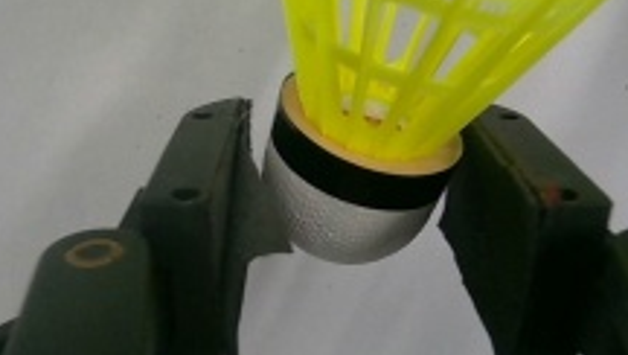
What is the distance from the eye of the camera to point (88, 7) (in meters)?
0.14

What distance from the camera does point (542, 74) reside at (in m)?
0.16

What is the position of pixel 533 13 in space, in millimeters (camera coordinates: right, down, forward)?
(24, -18, 70)

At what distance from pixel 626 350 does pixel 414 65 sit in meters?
0.04

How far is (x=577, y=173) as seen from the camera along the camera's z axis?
8.6 centimetres

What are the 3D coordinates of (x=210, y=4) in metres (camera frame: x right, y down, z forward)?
(-0.023, -0.038, 0.141)

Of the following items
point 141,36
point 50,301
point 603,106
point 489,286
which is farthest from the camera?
point 603,106

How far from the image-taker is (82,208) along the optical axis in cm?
14.0

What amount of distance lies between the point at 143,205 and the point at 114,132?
0.221 ft

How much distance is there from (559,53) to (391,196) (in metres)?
0.09

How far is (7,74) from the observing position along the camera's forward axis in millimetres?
134

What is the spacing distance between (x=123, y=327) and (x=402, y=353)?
108mm

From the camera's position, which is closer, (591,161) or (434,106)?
(434,106)

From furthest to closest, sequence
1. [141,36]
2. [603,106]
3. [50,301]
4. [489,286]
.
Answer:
[603,106] > [141,36] > [489,286] > [50,301]

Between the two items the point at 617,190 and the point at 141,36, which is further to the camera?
the point at 617,190

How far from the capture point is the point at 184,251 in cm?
7.8

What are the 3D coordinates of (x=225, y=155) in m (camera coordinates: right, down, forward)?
(-0.013, -0.003, 0.092)

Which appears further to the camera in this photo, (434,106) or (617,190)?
(617,190)

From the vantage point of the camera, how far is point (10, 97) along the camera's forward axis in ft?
0.44

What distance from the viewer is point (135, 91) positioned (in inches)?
5.50

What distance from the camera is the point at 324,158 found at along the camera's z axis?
0.306ft

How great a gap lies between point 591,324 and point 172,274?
0.175 ft
